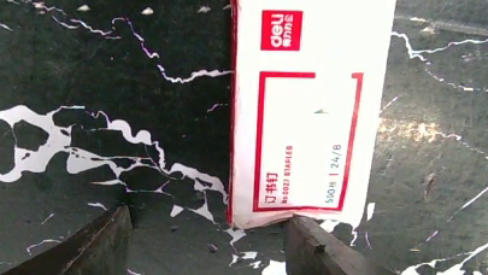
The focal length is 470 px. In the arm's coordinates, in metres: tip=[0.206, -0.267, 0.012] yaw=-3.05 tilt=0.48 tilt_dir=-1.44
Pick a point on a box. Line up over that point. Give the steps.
Box: pixel (311, 106)
Spot straight below the gripper: (204, 215)
Gap right in the image ≈ 0.028 m
Gap up in the image ≈ 0.041 m
Image right, in the arm's axes = (cos(yaw), sin(yaw)) = (cos(-3.05), sin(-3.05)) = (-0.996, -0.091)
Image up, in the arm's axes = (-sin(yaw), cos(yaw)) = (0.091, -0.996)
Move = gap right * image right + gap up * image up = 0.028 * (-0.996, -0.091) + 0.041 * (0.091, -0.996) = (-0.024, -0.043) m
Goal = tip + move = (0.206, -0.267) + (-0.024, -0.043) = (0.182, -0.310) m
Distance to move = sqrt((-0.024)^2 + (-0.043)^2) = 0.049 m
Lined up to begin with (within 0.02 m)? 0.049 >= 0.02, so no
